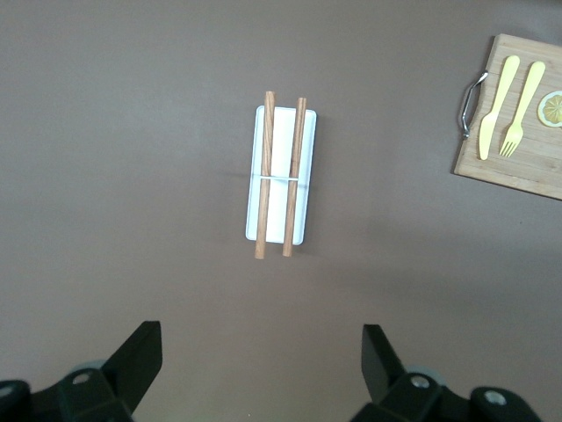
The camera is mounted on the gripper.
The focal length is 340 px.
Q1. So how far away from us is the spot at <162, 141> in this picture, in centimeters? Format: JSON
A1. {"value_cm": 61.7}

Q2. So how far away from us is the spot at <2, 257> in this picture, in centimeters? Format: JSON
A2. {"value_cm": 65.6}

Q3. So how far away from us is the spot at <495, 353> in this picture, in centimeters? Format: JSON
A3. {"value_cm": 64.5}

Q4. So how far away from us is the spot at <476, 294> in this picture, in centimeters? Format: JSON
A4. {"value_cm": 63.2}

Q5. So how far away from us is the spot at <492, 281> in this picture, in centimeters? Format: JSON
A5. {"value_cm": 62.8}

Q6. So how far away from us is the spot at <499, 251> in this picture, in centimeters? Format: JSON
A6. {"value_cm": 62.0}

